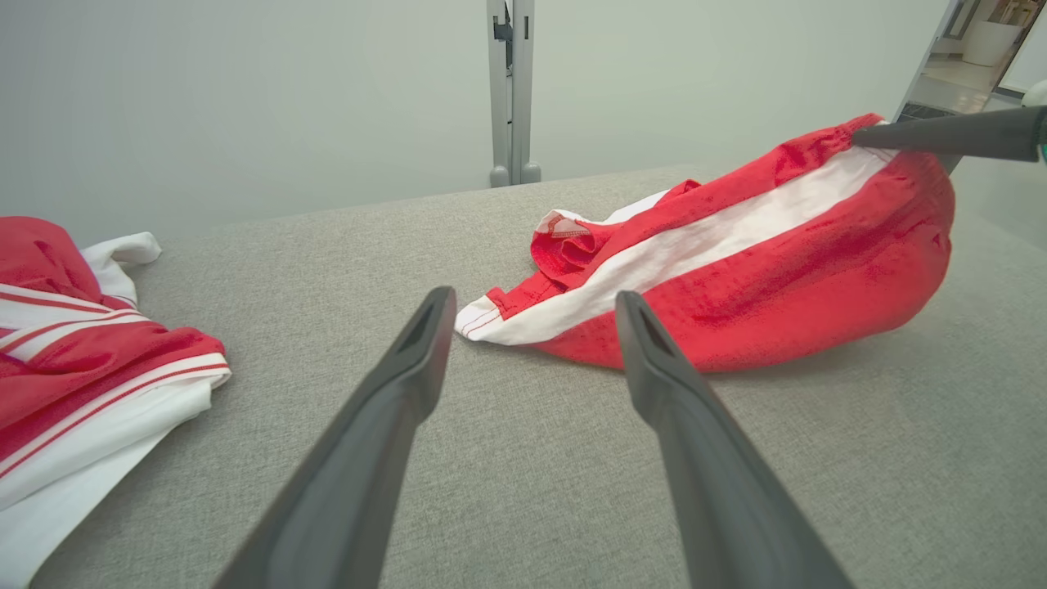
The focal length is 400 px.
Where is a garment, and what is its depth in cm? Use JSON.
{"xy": [783, 260], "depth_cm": 22.5}
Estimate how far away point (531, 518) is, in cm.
18.4
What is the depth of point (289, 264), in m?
0.32
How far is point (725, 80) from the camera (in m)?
0.83
